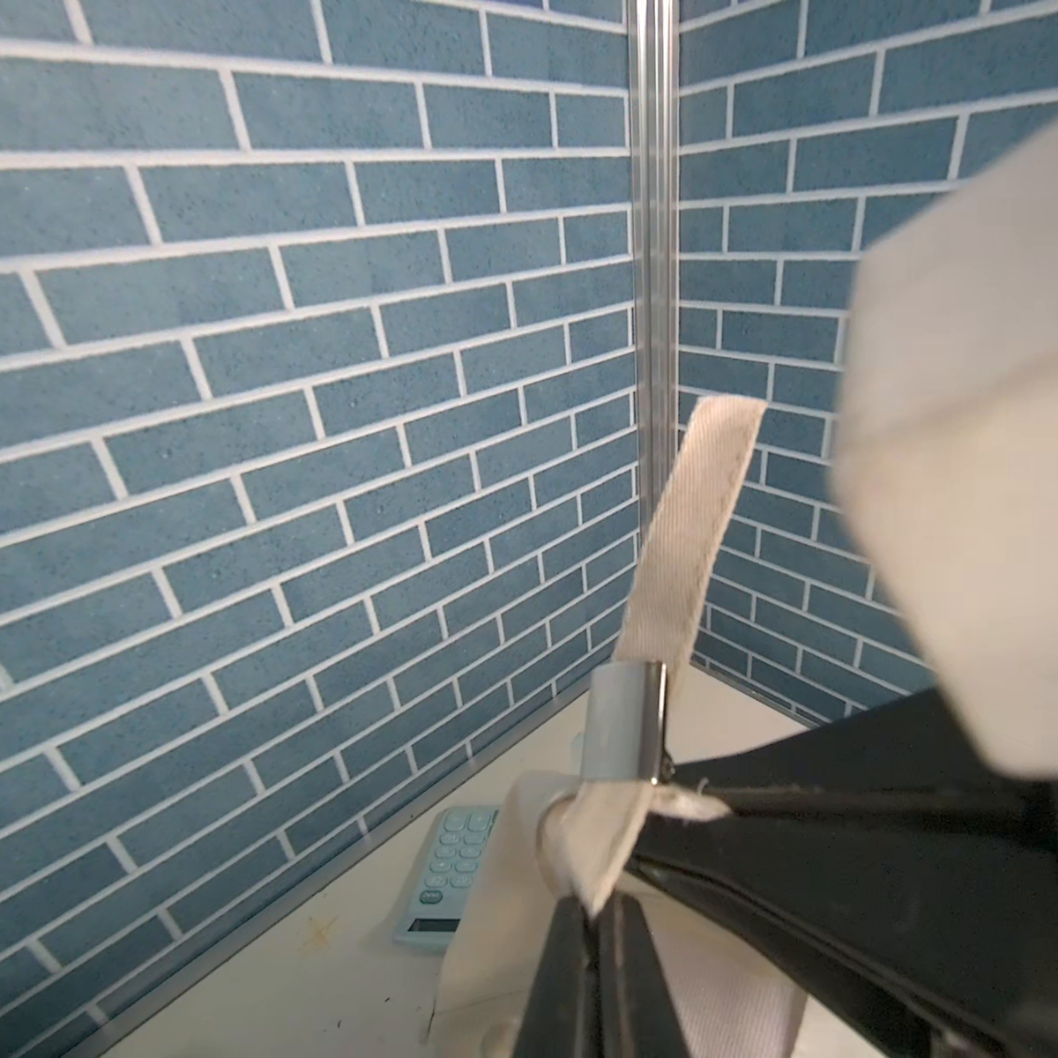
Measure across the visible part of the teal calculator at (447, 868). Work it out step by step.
Real span ≈ 12.3 cm
Edges: (419, 948), (470, 805)
Span in pixels = sqrt((470 - 419)^2 + (948 - 805)^2) = 152 px
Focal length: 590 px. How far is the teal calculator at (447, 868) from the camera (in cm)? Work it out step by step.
Depth = focal length * real span / span in pixels = 590 * 12.3 / 152 = 47.7 cm
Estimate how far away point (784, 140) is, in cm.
49.4
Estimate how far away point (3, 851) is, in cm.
37.4
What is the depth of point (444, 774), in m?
0.641
